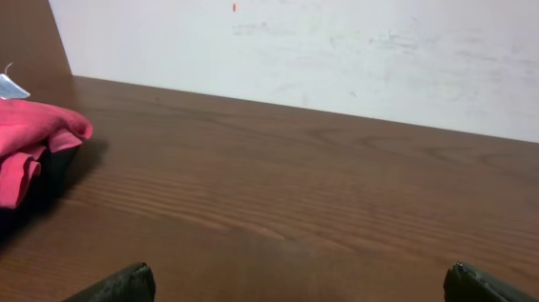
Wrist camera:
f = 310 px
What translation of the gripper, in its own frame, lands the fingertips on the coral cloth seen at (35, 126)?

left 27.1 cm, down 2.5 cm, forward 22.8 cm

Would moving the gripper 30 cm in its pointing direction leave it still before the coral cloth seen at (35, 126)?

nope

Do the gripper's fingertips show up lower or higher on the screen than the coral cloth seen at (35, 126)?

lower

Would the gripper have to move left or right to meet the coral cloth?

left

